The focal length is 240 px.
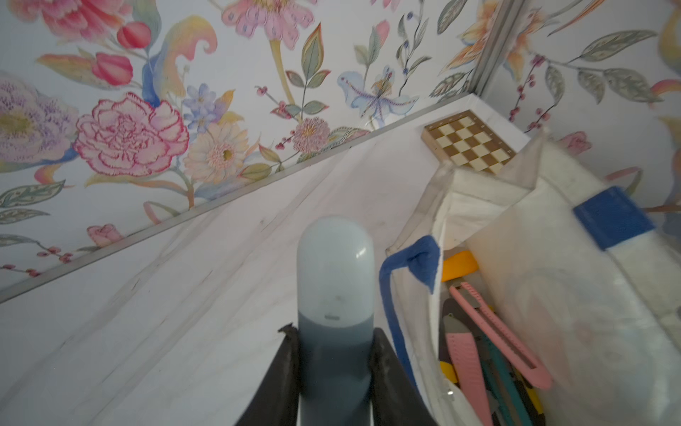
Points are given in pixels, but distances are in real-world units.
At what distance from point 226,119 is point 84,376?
42.9 centimetres

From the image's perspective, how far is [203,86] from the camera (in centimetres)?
37.4

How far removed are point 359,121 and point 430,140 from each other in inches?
6.59

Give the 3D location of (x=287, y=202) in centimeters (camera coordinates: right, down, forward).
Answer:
(-10.1, -0.9, 48.5)

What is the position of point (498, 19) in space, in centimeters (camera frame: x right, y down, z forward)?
(35.2, -38.3, 51.8)

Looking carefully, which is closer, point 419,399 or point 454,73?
point 419,399

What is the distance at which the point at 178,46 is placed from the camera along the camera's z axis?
1.073 feet

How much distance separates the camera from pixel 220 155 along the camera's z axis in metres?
0.463

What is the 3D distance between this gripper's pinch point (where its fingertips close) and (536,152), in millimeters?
233

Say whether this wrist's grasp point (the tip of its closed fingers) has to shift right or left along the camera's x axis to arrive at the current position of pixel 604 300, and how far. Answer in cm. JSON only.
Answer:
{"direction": "right", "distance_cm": 21.3}

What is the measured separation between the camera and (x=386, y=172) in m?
0.507

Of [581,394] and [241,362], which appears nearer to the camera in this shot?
[581,394]

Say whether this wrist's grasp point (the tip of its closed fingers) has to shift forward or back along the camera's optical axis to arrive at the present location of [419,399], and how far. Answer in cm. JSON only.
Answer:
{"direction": "back", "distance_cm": 3.3}

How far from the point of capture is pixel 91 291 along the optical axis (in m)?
0.421

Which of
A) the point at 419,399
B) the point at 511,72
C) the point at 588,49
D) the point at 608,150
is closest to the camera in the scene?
the point at 419,399

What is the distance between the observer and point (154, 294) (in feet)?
1.347

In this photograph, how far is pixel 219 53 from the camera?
353 millimetres

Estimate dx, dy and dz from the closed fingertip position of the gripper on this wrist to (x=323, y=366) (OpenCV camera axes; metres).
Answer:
(-0.005, -0.001, -0.016)

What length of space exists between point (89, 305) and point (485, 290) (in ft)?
2.144

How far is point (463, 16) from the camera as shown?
1.607 ft

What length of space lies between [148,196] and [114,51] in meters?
0.235

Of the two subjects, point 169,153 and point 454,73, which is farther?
point 454,73

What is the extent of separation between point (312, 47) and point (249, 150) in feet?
0.705

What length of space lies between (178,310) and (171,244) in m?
0.125

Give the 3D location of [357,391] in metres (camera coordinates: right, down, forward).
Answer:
(0.007, 0.058, 0.081)

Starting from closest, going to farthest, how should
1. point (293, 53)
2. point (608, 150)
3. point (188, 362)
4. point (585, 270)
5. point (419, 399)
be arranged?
point (419, 399), point (585, 270), point (188, 362), point (293, 53), point (608, 150)

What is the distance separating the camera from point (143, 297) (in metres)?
0.410
